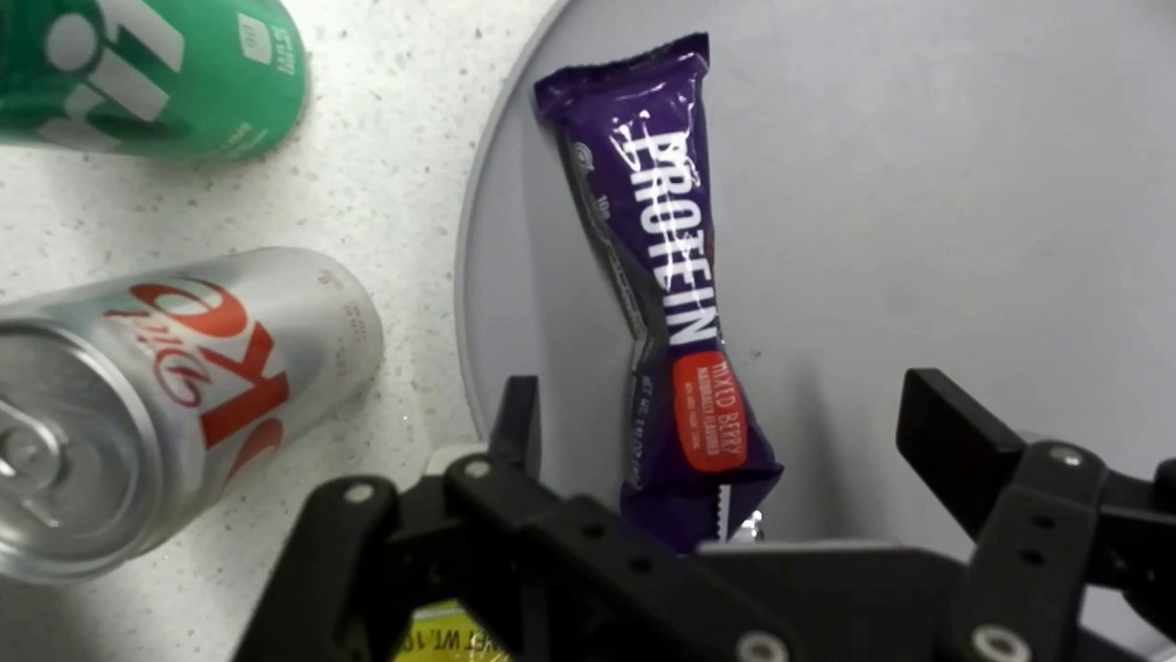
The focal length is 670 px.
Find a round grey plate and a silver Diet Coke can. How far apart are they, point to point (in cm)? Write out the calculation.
Round grey plate: pixel (918, 230), depth ~ 19.7 cm
Silver Diet Coke can: pixel (211, 368), depth ~ 13.9 cm
Offset across the image ~ 17.8 cm
Depth offset = 19.7 - 13.9 = 5.8 cm
Straight-line distance = sqrt(offset across the image**2 + depth offset**2) = sqrt(17.8**2 + 5.8**2) = 18.7 cm
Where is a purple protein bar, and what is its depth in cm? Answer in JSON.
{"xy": [666, 230], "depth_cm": 17.7}
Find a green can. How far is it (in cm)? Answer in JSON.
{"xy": [184, 78], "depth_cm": 15.2}
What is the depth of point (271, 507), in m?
0.242
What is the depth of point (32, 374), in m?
0.123
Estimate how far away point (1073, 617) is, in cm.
7.3
